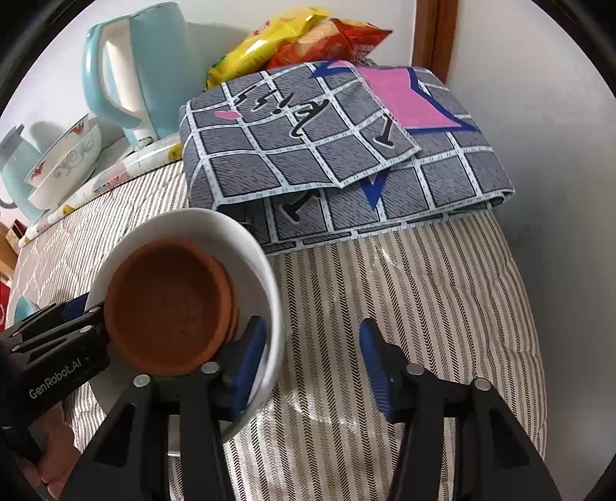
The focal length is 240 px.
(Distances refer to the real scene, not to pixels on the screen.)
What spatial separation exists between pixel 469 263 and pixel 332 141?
137mm

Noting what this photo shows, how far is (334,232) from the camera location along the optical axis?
0.162 meters

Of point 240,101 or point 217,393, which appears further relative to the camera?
point 240,101

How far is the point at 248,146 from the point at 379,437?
0.659ft

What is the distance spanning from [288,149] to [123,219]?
19.7 cm

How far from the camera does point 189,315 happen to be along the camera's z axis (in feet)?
0.348

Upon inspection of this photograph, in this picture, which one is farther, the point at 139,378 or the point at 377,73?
the point at 377,73

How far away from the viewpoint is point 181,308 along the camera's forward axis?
0.107 metres

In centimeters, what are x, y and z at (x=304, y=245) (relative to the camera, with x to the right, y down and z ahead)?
(-0.5, -1.2, 16.0)

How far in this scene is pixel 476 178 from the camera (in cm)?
13.6

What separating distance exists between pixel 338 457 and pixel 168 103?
1.192ft

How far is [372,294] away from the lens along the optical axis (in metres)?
0.144

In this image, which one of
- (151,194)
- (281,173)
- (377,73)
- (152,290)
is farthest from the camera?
(151,194)

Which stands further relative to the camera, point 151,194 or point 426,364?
point 151,194

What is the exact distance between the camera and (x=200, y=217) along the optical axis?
110mm

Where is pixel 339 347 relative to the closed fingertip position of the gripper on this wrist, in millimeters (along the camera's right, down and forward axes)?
(15, 12, 2)

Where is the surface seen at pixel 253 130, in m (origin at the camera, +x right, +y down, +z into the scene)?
(-0.045, -0.102, 0.158)

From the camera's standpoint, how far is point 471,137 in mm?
143

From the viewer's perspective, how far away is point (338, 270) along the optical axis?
5.99 inches

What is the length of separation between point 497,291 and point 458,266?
4.0cm

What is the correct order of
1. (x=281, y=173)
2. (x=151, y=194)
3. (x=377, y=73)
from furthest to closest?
(x=151, y=194)
(x=377, y=73)
(x=281, y=173)

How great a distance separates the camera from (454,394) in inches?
2.43

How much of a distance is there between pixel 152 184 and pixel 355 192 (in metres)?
0.219

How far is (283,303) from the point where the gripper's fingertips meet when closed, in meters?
0.027

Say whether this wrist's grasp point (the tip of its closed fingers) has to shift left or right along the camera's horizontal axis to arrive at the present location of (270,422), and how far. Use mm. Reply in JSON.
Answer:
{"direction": "left", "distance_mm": 25}

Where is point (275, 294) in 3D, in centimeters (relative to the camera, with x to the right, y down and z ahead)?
(-1.4, 1.2, 8.6)

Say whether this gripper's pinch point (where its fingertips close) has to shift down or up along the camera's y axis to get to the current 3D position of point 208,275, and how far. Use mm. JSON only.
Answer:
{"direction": "up", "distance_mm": 30}
